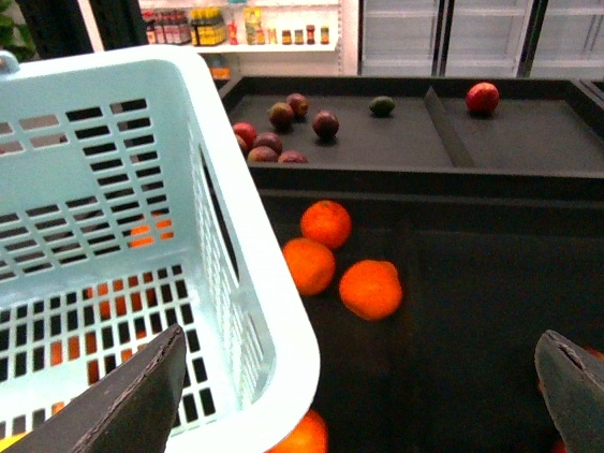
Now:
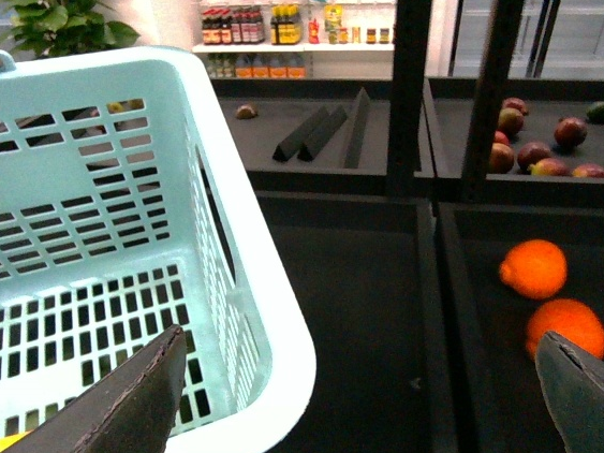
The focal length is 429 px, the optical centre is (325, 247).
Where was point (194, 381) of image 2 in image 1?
[199, 380]
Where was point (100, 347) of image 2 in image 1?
[105, 346]
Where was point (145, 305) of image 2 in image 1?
[150, 304]
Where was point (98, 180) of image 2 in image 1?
[102, 181]
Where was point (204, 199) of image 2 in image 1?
[207, 198]
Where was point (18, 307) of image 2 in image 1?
[24, 307]
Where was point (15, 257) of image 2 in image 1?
[21, 257]
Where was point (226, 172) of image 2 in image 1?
[229, 170]
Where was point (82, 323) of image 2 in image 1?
[87, 323]
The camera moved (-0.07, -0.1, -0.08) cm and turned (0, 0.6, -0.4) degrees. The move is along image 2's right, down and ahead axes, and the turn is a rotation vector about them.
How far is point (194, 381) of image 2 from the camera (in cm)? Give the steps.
Same point in image 1: (199, 380)
Lens distortion: small
With the camera's turn undone = (199, 380) rotated by (0, -0.6, 0.4) degrees = (193, 380)
Parallax in x = 193 − 194 = -1 px, too small to triangulate
Estimated depth ≈ 34.4 cm
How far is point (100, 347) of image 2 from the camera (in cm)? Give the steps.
Same point in image 1: (105, 346)
Lens distortion: small
With the camera's turn undone = (105, 346) rotated by (0, -0.6, 0.4) degrees = (99, 345)
Parallax in y = 345 − 347 = -2 px, too small to triangulate
Estimated depth ≈ 36.0 cm
